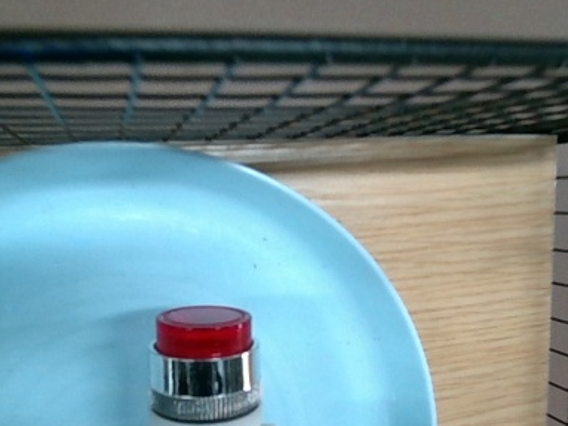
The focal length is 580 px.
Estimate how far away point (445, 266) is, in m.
0.193
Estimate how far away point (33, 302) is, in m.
0.159
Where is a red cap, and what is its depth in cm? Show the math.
Position in the image: (190, 333)
Opposite edges: (157, 332), (251, 332)
Apparent size = 251 − 157 = 94 px
Physical size ≈ 2.2 cm
Depth = focal length × physical size / apparent size = 580 × 2.2 / 94 = 13.6 cm
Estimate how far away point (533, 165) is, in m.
0.197
